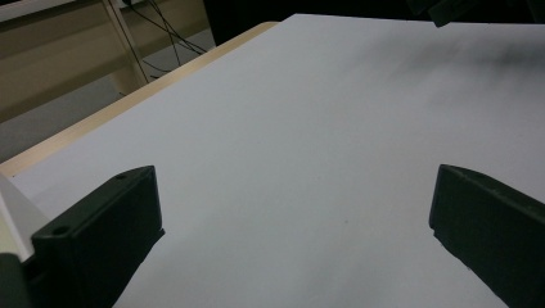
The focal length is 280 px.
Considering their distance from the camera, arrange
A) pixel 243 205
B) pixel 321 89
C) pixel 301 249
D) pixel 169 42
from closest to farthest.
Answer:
pixel 301 249, pixel 243 205, pixel 321 89, pixel 169 42

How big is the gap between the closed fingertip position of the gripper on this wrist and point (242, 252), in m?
0.126

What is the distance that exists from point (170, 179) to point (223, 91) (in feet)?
0.590

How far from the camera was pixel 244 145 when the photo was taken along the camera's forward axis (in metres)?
0.313

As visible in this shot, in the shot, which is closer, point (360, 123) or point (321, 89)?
point (360, 123)

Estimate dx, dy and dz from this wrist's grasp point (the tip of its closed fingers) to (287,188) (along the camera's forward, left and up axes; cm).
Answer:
(14.4, -0.4, -2.4)

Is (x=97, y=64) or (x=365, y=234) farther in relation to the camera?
(x=97, y=64)

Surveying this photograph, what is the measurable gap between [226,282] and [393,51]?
0.425 m

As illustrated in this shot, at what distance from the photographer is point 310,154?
11.34 inches

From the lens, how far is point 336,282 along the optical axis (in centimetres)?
18.8

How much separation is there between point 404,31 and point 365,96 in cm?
24.6

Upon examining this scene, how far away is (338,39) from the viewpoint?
1.704 ft

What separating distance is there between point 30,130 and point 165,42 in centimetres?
110.8

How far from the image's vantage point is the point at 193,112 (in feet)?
1.261

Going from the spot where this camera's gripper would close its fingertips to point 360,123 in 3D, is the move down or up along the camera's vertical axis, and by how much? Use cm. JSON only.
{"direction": "up", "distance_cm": 4.2}

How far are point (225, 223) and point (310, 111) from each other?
0.182m

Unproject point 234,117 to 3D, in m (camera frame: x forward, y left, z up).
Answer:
(0.359, 0.049, 0.047)

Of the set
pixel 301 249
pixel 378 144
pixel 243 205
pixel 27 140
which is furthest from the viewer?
pixel 27 140

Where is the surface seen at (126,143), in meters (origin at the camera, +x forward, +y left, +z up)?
(0.349, 0.184, 0.014)

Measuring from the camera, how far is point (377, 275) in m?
0.188

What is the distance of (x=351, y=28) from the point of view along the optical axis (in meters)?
0.554

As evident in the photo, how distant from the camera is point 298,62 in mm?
463

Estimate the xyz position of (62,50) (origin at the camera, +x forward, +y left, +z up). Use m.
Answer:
(1.182, 0.899, 0.443)

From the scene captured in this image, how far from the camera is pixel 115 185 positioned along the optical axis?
0.072 meters

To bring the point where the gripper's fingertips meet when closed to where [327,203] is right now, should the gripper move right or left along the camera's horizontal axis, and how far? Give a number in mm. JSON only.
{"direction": "right", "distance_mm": 37}

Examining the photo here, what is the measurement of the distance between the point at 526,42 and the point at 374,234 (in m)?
0.426

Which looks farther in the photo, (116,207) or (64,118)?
(64,118)
